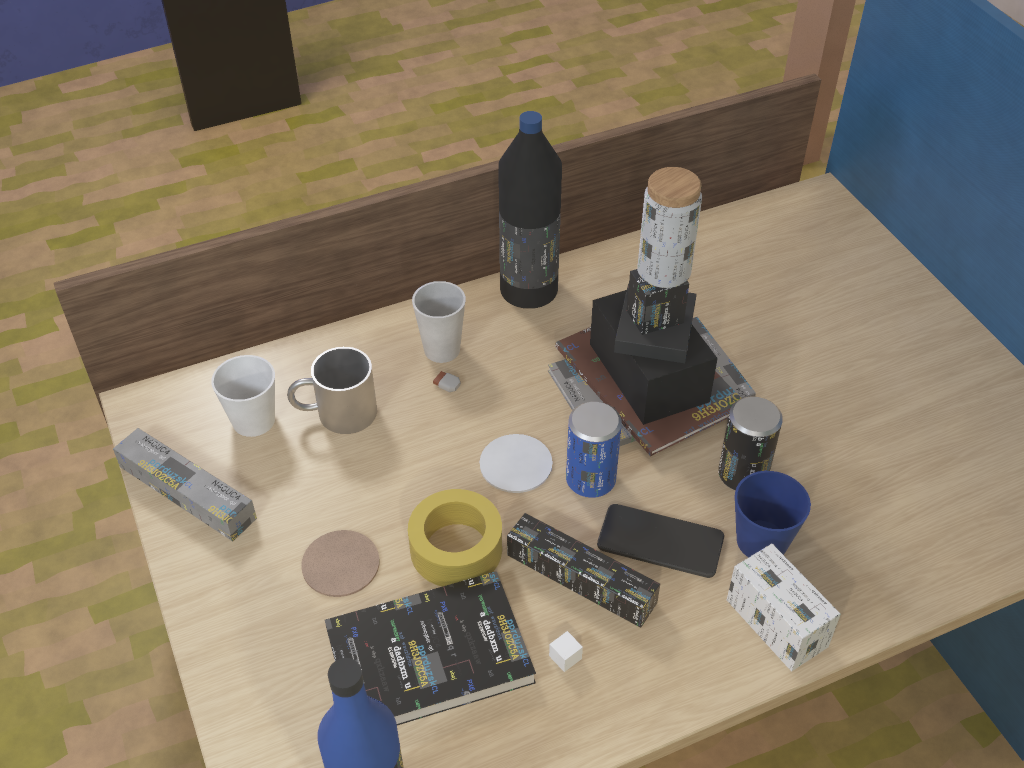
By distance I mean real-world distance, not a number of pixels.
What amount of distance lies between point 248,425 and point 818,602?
767 mm

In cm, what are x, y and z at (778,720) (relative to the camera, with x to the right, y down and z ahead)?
(45.9, 58.0, 208.5)

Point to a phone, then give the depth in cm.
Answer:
(661, 540), 151.6 cm

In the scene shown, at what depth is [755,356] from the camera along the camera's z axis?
1.741 metres

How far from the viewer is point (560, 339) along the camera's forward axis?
1.766 metres

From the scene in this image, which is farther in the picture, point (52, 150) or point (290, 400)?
point (52, 150)

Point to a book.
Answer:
(436, 648)

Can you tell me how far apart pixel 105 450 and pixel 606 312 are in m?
1.309

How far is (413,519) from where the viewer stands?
1.490 m

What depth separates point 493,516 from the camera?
58.77 inches

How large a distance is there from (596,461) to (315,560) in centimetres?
37.1

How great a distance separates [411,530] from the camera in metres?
1.479

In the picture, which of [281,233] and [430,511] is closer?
[430,511]

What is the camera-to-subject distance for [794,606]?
4.508 feet

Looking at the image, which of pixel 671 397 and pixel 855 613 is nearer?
pixel 855 613

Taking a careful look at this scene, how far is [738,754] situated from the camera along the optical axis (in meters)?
2.043

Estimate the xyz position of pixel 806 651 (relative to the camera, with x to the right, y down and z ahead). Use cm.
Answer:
(33.7, 30.6, 138.4)

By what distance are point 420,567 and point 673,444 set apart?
0.382 metres

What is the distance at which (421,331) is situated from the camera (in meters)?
1.697
